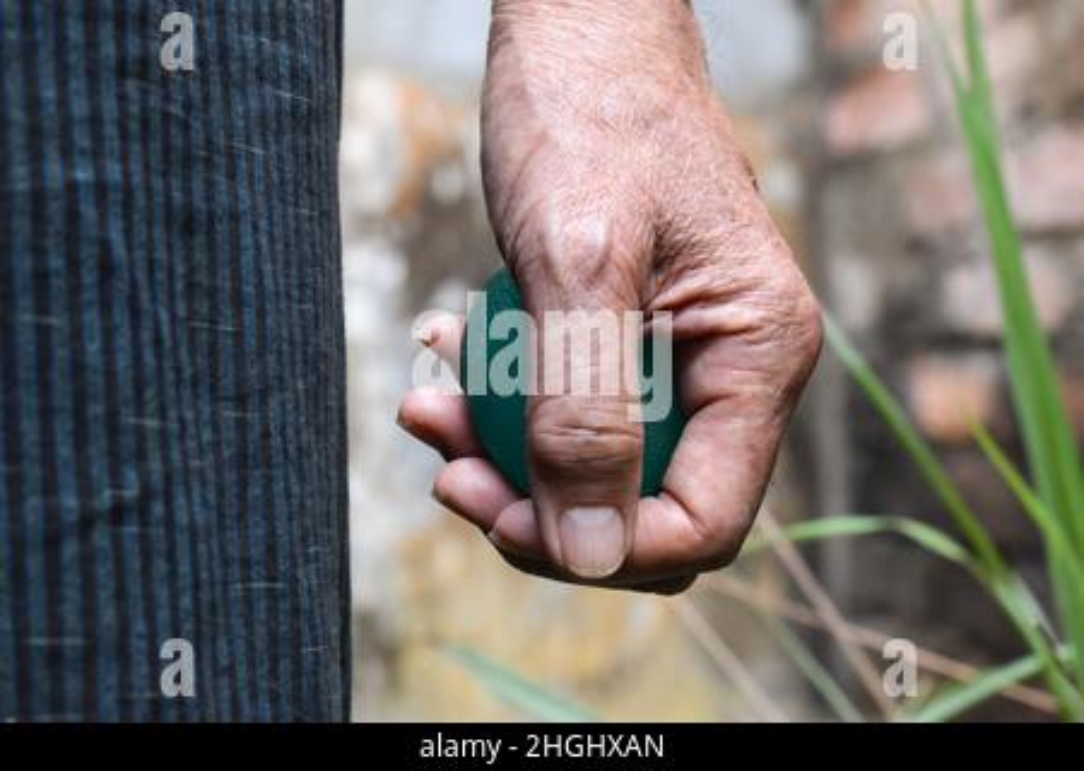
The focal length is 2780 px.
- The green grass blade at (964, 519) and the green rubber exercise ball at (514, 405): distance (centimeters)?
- 19.2 centimeters.
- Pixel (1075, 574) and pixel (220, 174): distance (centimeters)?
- 27.2 centimeters.
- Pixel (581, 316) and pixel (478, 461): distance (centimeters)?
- 6.0 centimeters.
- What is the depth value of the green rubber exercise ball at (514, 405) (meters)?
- 0.565 meters.
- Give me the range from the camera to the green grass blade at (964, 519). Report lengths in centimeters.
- 71.6 centimeters.
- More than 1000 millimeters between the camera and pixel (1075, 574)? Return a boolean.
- False
